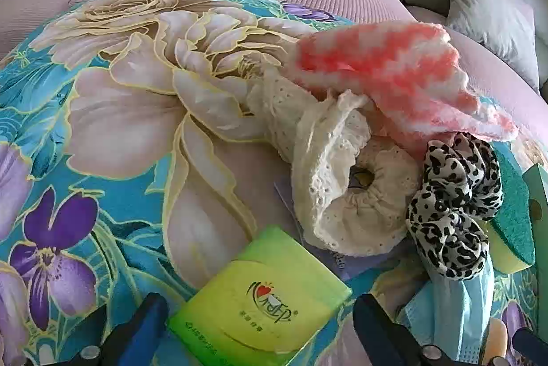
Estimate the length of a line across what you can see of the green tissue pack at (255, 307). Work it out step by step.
Actual size ≈ 4.4 cm
Endpoints: (219, 272), (300, 350)
Size in pixels = √((300 - 219)² + (350 - 272)²) = 112 px
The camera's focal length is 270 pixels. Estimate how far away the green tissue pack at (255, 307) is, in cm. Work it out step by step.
Depth = focal length · actual size / size in pixels = 270 · 4.4 / 112 = 10.6 cm
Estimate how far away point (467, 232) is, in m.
0.099
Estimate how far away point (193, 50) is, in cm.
17.8
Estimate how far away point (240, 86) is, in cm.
16.9
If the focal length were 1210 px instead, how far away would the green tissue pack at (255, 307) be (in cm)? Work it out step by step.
Depth = focal length · actual size / size in pixels = 1210 · 4.4 / 112 = 47.5 cm
